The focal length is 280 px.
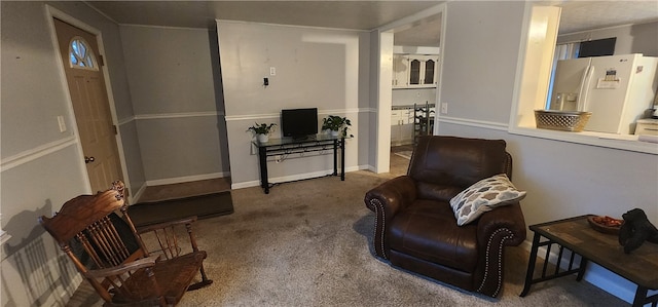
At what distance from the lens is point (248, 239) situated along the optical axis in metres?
2.59

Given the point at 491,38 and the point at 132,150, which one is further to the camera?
the point at 132,150

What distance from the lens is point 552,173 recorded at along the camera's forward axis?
214cm

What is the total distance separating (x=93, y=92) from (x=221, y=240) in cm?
192

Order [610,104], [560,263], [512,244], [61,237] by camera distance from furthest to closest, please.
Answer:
[610,104]
[560,263]
[512,244]
[61,237]

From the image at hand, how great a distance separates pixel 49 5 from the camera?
6.57 feet

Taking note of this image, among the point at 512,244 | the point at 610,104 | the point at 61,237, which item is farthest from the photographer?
the point at 610,104

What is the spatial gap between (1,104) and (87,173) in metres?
1.01

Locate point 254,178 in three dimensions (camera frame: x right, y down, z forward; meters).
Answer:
(-1.08, 0.36, 4.03)

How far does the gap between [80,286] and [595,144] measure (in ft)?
12.2

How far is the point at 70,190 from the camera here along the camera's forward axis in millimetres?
2076

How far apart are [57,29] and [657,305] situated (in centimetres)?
446

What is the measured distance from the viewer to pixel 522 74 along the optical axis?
2238mm

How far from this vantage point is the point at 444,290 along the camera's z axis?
190cm

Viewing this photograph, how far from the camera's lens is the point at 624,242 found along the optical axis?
148 centimetres

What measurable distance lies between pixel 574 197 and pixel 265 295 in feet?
7.61

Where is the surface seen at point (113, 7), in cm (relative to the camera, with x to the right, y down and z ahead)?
(-221, -150, 285)

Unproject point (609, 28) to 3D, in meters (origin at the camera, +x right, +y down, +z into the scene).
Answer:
(4.33, -1.94, 4.29)

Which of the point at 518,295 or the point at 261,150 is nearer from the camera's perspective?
the point at 518,295

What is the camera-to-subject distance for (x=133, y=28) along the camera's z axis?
3.60 m

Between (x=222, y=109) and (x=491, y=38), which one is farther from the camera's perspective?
(x=222, y=109)

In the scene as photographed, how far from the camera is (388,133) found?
14.5ft

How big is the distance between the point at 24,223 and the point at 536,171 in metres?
3.51
